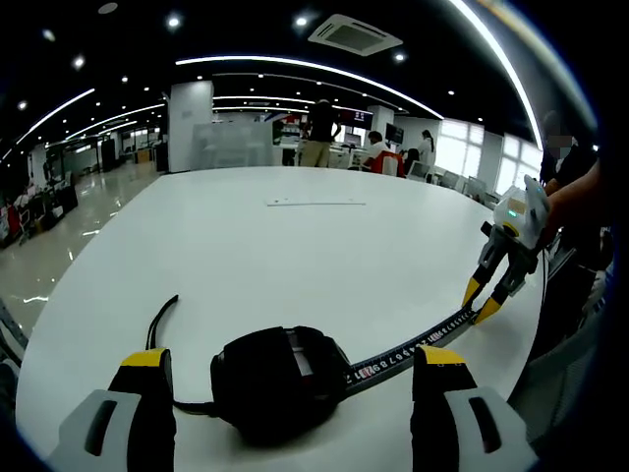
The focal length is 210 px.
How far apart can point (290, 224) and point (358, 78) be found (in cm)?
509.8

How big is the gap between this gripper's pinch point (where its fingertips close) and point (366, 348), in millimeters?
99

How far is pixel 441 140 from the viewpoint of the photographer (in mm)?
4673

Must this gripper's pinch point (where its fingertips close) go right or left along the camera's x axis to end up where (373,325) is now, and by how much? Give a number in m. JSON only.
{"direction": "right", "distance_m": 0.074}

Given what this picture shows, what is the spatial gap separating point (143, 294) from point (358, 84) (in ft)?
19.686

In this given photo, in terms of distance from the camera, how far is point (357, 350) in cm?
18.4

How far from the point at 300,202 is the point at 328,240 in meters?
0.201

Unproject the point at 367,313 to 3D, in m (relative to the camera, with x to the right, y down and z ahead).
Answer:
(0.073, 0.074, 0.227)

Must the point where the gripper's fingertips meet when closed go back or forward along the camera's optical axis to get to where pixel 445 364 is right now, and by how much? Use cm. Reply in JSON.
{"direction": "back", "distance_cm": 4.5}

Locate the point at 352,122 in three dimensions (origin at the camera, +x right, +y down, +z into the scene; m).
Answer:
(1.475, -3.892, 5.399)

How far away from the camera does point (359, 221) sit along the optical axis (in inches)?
17.86

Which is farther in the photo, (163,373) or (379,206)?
(379,206)

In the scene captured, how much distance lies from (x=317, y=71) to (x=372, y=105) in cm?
292.1

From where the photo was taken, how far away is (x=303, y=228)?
0.397 metres

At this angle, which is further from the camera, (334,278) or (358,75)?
(358,75)

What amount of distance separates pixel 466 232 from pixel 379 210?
30.1 cm

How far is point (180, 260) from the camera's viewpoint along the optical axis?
0.279 m

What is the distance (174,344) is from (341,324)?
0.177 meters

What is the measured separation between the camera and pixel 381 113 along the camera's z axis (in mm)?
5464

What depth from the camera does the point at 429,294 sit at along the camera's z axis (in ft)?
0.845

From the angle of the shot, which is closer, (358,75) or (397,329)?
(397,329)

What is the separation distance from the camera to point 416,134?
5.355m

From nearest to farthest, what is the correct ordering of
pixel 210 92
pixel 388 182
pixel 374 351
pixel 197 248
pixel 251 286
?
pixel 374 351
pixel 251 286
pixel 197 248
pixel 388 182
pixel 210 92

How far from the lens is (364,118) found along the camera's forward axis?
538.9 centimetres

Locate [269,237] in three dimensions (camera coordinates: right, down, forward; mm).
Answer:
(-59, -21, 358)

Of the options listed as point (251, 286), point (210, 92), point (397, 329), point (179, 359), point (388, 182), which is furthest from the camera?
point (210, 92)

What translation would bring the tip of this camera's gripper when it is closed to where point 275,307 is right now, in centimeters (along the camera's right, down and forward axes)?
(-3.5, 0.6, 11.1)
